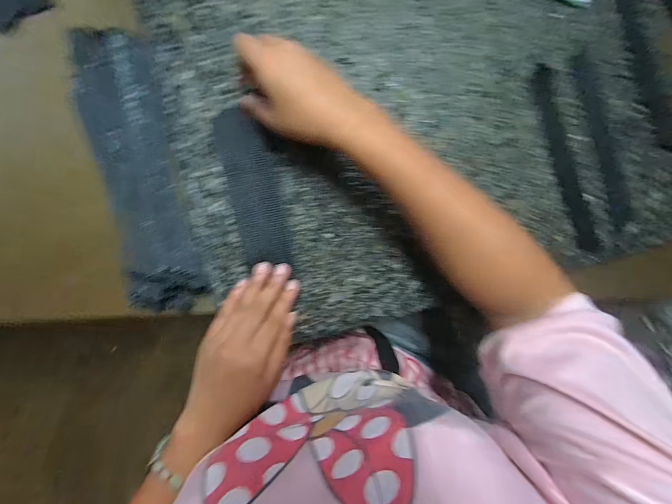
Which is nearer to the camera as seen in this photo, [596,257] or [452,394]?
[596,257]

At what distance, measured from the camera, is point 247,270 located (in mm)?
326

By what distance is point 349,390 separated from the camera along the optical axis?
0.354m

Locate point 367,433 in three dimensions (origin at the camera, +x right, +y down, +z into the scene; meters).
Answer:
(0.023, 0.135, 0.248)

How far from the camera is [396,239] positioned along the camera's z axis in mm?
348

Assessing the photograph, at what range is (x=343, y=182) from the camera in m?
0.337

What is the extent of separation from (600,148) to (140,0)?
51.0 cm

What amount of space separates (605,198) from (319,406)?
0.394 meters

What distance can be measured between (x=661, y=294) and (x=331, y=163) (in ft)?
2.038

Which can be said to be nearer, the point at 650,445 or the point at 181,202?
the point at 650,445

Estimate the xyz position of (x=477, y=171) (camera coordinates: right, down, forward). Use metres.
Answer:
(0.154, -0.087, 0.366)

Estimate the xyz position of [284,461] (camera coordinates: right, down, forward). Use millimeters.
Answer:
(-37, 149, 237)

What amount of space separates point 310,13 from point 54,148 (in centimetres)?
31.8

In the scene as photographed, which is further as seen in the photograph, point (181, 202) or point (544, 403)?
point (181, 202)

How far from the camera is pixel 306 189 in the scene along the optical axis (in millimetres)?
337

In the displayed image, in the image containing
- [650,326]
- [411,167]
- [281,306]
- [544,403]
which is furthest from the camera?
[650,326]

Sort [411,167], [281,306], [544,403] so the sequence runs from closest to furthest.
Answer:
[544,403] → [411,167] → [281,306]

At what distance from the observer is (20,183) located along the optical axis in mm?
363

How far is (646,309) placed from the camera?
0.588 meters

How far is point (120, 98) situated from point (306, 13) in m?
0.201

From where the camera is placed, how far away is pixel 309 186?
1.105 ft

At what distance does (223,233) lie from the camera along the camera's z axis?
1.065 ft

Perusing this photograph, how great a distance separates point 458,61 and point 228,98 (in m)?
0.249
